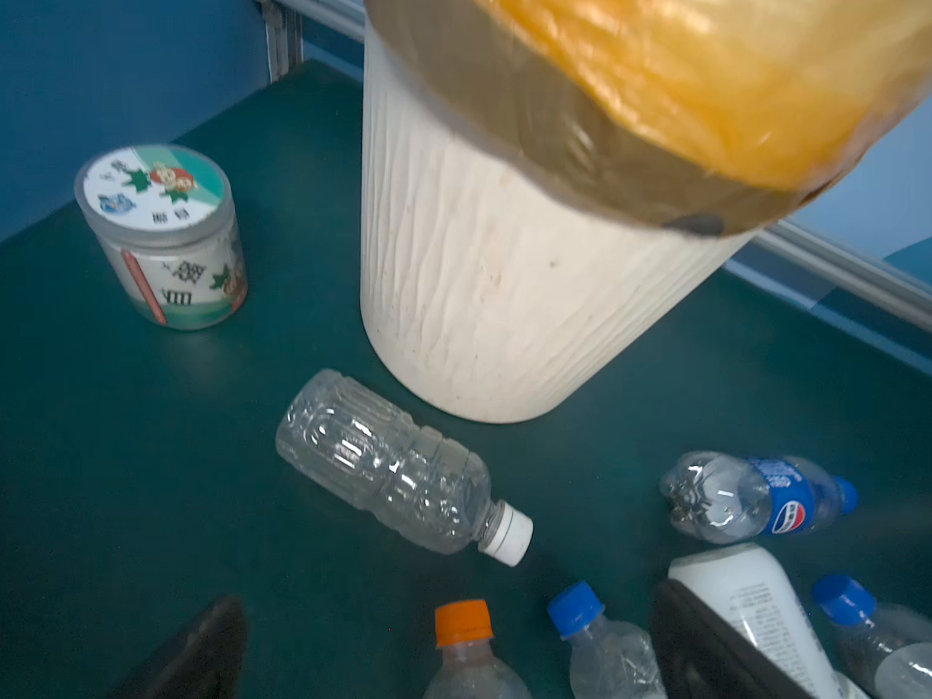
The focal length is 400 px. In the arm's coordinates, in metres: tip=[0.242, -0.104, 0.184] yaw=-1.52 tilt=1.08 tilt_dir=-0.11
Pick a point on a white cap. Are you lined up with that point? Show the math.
White cap: pixel (507, 546)
Where the gripper would land, going straight down: (356, 630)
Gap right in the picture: about 0.079 m
Gap up in the picture: about 0.038 m
Picture right, in the arm's axes = (cos(yaw), sin(yaw)) = (cos(-1.52), sin(-1.52)) = (0.051, -0.999)
Picture up, in the arm's axes = (-sin(yaw), cos(yaw)) = (0.999, 0.051)
Move = gap right * picture right + gap up * picture up = 0.079 * (0.051, -0.999) + 0.038 * (0.999, 0.051) = (0.042, -0.077) m
New position = tip + move = (0.242, -0.104) + (0.042, -0.077) = (0.284, -0.181) m
Distance to move = sqrt(0.042^2 + (-0.077)^2) = 0.088 m
Lined up (within 0.02 m)? 0.088 >= 0.02, so no
